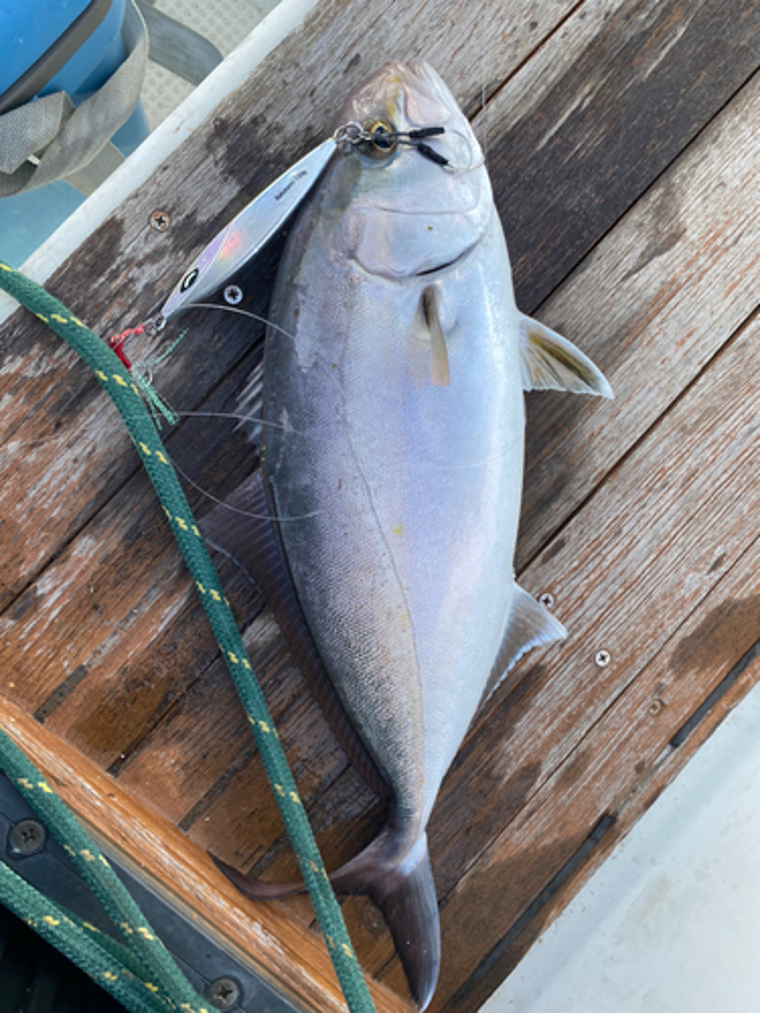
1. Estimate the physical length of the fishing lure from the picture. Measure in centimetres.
15.0
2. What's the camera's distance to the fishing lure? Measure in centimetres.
38.6
